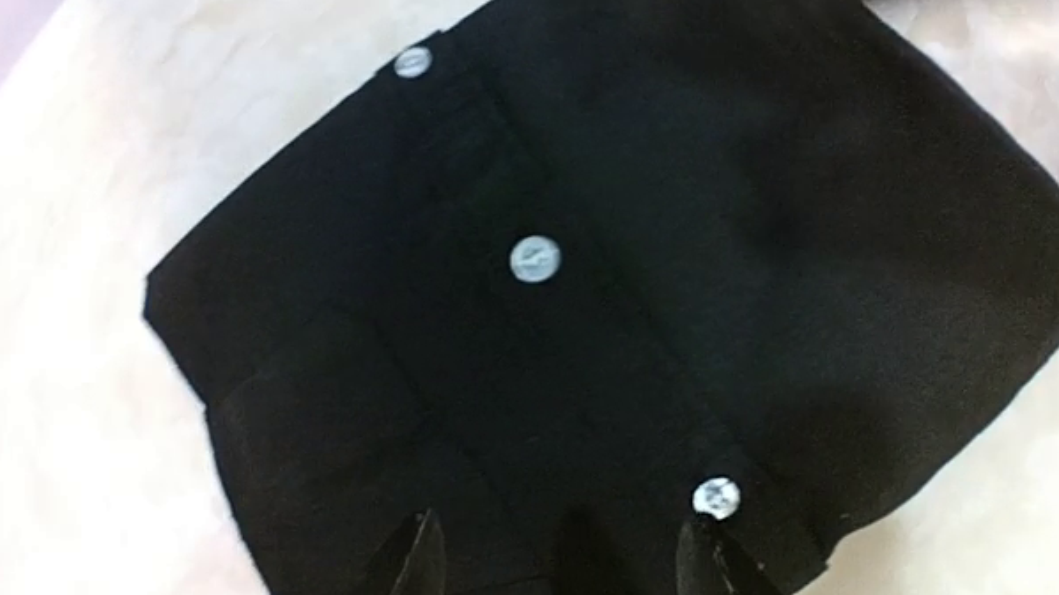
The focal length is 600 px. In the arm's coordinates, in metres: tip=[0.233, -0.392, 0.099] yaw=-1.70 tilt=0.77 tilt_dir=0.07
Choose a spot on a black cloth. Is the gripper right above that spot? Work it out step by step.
Black cloth: at (820, 271)
Where the gripper would land: (604, 497)
Error right in the image ~ 0.064 m
Error up in the image ~ 0.061 m
Image right, in the arm's axes = (cos(yaw), sin(yaw)) = (cos(-1.70), sin(-1.70)) = (-0.129, -0.992)
Image up, in the arm's axes = (-sin(yaw), cos(yaw)) = (0.992, -0.129)
Move = error right * image right + error up * image up = 0.064 * (-0.129, -0.992) + 0.061 * (0.992, -0.129) = (0.052, -0.071) m
Goal = tip + move = (0.233, -0.392) + (0.052, -0.071) = (0.285, -0.463) m
Distance to move = sqrt(0.052**2 + (-0.071)**2) = 0.088 m
Lined up (within 0.02 m)? 0.088 >= 0.02, so no
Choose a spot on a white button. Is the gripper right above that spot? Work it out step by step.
White button: at (537, 257)
Where the gripper would land: (604, 497)
Error right in the image ~ -0.019 m
Error up in the image ~ 0.069 m
Image right, in the arm's axes = (cos(yaw), sin(yaw)) = (cos(-1.70), sin(-1.70)) = (-0.129, -0.992)
Image up, in the arm's axes = (-sin(yaw), cos(yaw)) = (0.992, -0.129)
Move = error right * image right + error up * image up = -0.019 * (-0.129, -0.992) + 0.069 * (0.992, -0.129) = (0.071, 0.010) m
Goal = tip + move = (0.233, -0.392) + (0.071, 0.010) = (0.304, -0.382) m
Distance to move = sqrt(0.071**2 + 0.010**2) = 0.072 m
Lined up (within 0.02 m)? 0.072 >= 0.02, so no
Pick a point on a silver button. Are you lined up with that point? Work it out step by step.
Silver button: at (415, 59)
Where the gripper would land: (604, 497)
Error right in the image ~ -0.064 m
Error up in the image ~ 0.142 m
Image right, in the arm's axes = (cos(yaw), sin(yaw)) = (cos(-1.70), sin(-1.70)) = (-0.129, -0.992)
Image up, in the arm's axes = (-sin(yaw), cos(yaw)) = (0.992, -0.129)
Move = error right * image right + error up * image up = -0.064 * (-0.129, -0.992) + 0.142 * (0.992, -0.129) = (0.149, 0.045) m
Goal = tip + move = (0.233, -0.392) + (0.149, 0.045) = (0.382, -0.347) m
Distance to move = sqrt(0.149**2 + 0.045**2) = 0.156 m
Lined up (within 0.02 m)? 0.156 >= 0.02, so no
